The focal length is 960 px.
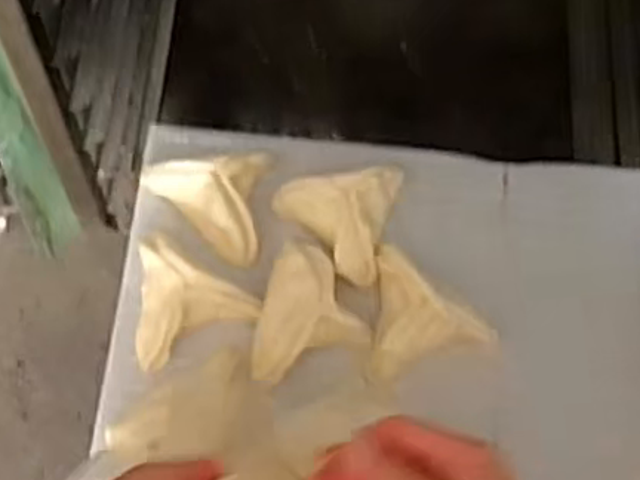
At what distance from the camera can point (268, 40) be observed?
1624 mm

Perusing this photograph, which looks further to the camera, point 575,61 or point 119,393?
point 575,61

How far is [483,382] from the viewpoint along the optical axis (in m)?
0.809

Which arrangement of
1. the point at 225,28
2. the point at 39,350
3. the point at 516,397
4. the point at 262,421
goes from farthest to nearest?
the point at 225,28 → the point at 39,350 → the point at 516,397 → the point at 262,421

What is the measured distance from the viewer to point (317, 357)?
0.742 m

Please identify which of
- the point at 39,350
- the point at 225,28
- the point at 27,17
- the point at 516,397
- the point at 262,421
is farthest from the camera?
the point at 225,28

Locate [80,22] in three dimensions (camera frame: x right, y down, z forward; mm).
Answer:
(-274, -249, 1069)

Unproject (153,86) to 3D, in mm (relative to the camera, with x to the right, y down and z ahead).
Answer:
(-254, -233, 1434)

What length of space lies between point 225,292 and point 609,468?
1.110 feet

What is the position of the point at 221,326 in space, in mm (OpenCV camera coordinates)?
(-80, 70, 768)

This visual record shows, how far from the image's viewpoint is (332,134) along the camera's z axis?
66.12 inches

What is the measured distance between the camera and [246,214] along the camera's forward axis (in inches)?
30.75

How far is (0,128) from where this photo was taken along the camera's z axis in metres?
1.155

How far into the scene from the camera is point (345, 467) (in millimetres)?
430

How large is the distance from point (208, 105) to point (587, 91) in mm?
611

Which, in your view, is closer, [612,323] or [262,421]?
[262,421]

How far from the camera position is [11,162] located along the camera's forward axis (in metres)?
1.235

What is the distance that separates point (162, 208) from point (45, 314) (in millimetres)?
715

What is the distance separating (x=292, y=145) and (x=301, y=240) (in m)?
0.103

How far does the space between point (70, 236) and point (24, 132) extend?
28.2 cm

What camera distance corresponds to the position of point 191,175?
30.67 inches

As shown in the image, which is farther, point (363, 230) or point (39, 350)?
point (39, 350)

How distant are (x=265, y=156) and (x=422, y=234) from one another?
152mm
